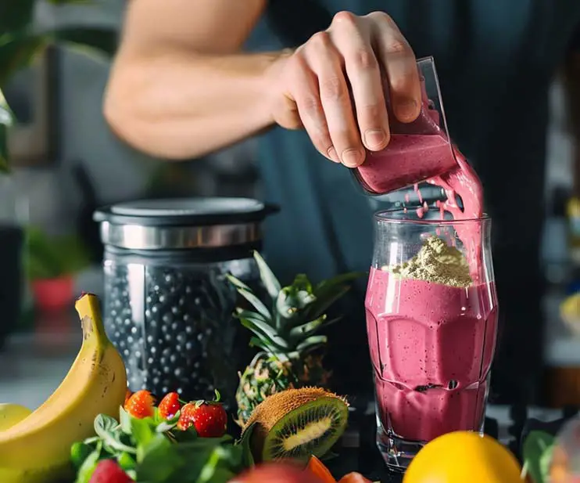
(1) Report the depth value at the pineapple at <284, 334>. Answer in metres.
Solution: 0.734 metres
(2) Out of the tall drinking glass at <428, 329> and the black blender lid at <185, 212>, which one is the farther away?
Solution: the black blender lid
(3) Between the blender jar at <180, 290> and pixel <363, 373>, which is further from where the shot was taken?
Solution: pixel <363, 373>
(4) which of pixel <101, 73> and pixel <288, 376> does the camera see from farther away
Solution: pixel <101, 73>
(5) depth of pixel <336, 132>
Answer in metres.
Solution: 0.646 metres
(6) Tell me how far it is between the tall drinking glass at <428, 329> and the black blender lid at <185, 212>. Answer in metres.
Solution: 0.209 metres
